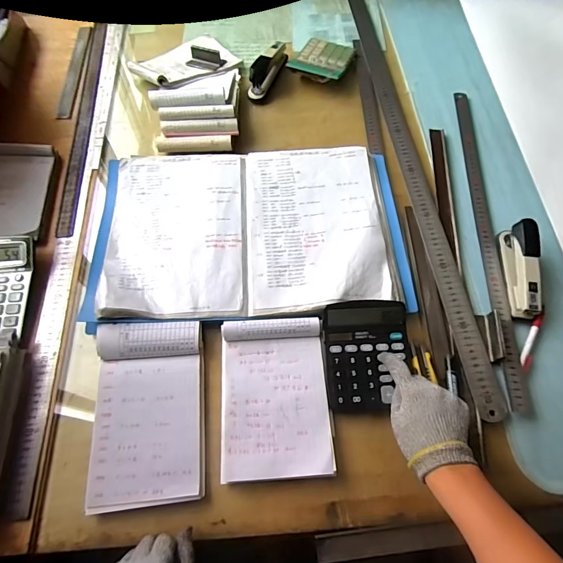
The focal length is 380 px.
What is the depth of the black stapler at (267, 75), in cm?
75.6
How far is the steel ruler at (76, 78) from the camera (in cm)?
81.5
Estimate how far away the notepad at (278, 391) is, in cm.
49.9
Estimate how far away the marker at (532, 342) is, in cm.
53.6
